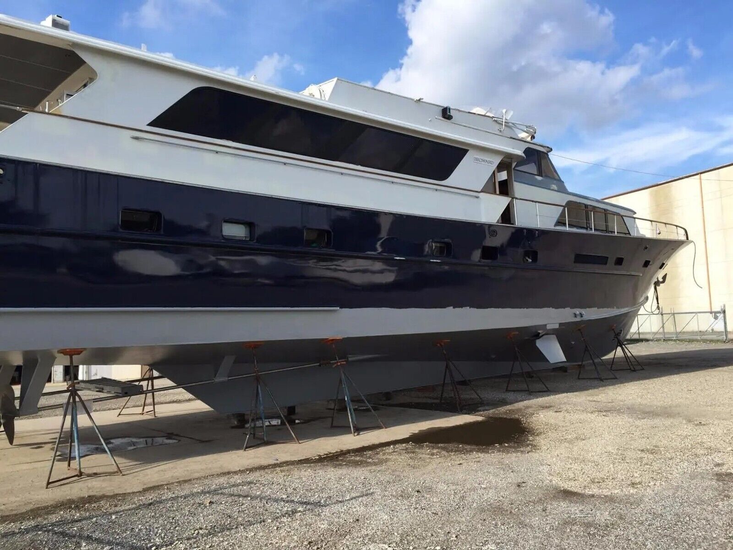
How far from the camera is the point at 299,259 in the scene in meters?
5.72

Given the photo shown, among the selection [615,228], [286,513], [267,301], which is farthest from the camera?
[615,228]

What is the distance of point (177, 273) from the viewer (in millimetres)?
5008

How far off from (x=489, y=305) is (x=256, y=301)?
10.6 ft

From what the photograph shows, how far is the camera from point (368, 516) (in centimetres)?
329

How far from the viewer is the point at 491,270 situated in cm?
727

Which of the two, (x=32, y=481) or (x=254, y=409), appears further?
(x=254, y=409)

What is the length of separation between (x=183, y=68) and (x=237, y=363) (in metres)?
3.08

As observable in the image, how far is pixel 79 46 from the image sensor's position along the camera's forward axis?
4.88 metres

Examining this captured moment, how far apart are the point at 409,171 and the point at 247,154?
211cm

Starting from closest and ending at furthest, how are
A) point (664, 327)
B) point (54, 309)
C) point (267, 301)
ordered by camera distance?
point (54, 309) < point (267, 301) < point (664, 327)

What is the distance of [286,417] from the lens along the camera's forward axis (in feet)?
24.3

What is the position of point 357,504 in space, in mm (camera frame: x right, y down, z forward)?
(-59, 1442, 3510)

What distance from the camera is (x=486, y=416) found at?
6715 millimetres

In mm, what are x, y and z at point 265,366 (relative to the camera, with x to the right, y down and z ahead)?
(-1162, 1052, 6402)

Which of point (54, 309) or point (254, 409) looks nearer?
point (54, 309)

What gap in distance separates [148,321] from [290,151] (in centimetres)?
230

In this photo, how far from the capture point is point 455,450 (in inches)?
198

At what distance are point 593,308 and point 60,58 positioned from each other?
7869 millimetres

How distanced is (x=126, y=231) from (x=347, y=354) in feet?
9.73

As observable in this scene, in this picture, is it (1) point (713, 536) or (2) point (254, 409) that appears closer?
(1) point (713, 536)

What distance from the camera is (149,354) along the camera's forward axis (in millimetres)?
5344

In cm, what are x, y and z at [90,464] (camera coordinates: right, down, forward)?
(-256, 175, 518)
